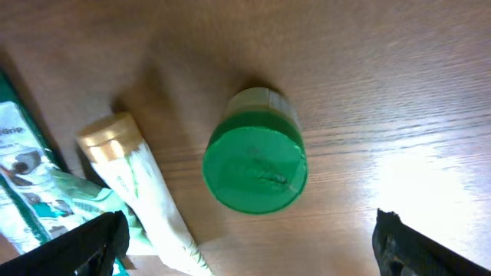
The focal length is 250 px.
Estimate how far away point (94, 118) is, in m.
0.244
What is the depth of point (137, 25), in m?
0.202
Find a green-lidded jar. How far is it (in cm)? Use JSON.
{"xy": [255, 160], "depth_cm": 15.0}
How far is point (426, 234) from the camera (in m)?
0.268
